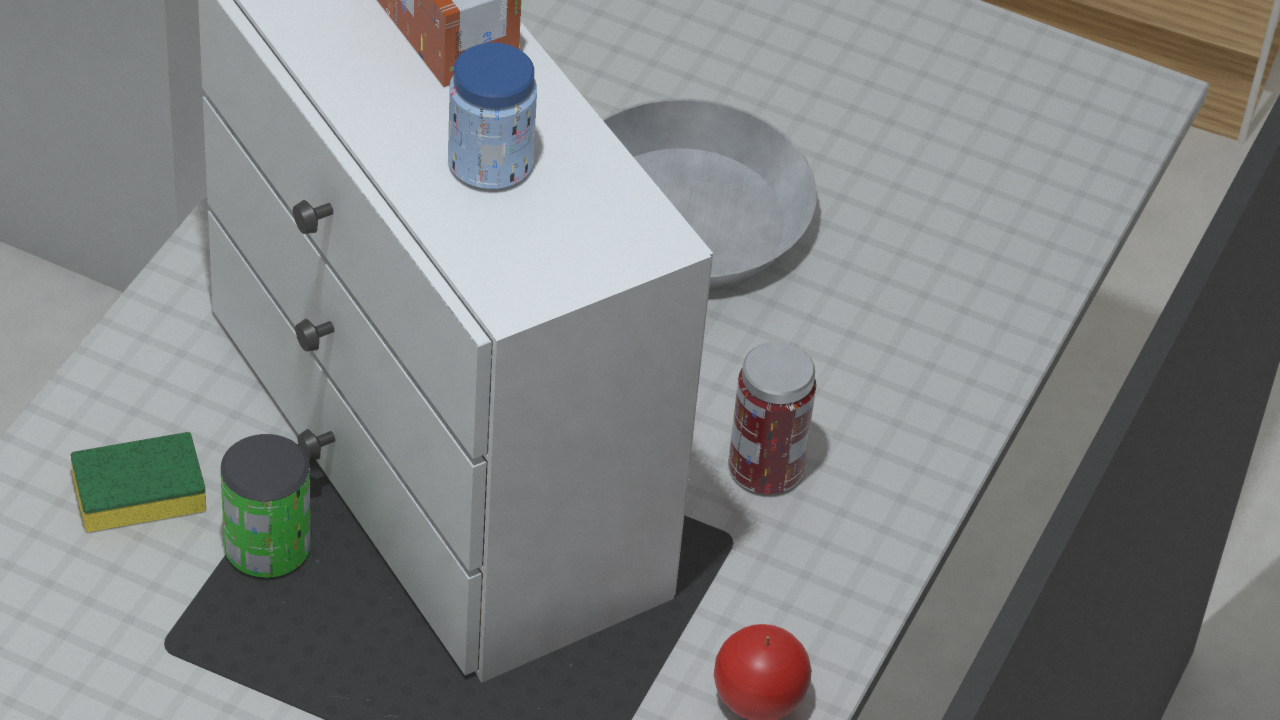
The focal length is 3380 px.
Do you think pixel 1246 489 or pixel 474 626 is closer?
pixel 474 626

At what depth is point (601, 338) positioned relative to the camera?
258.5 cm

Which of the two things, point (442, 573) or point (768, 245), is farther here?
point (768, 245)

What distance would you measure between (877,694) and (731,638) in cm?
114.9

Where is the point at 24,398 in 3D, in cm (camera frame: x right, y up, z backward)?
(-75.4, -4.7, -414.5)

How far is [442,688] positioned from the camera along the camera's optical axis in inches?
110.99

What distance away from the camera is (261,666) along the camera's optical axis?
111.14 inches

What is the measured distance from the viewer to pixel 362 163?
2.636 meters

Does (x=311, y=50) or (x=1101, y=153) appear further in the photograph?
(x=1101, y=153)

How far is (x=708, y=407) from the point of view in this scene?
305.3cm

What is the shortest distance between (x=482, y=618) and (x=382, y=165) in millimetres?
392

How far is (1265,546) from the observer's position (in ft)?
13.473

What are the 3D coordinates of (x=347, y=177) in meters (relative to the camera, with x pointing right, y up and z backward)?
(-0.228, 0.142, -2.641)

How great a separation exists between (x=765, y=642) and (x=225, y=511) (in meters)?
0.469

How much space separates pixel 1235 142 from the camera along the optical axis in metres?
4.589

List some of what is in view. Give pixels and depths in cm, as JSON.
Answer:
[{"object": "can", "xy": [266, 505], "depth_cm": 281.1}, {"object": "sponge", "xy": [138, 481], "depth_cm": 291.3}]

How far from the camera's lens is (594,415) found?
265.0 centimetres

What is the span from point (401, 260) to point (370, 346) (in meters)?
0.154
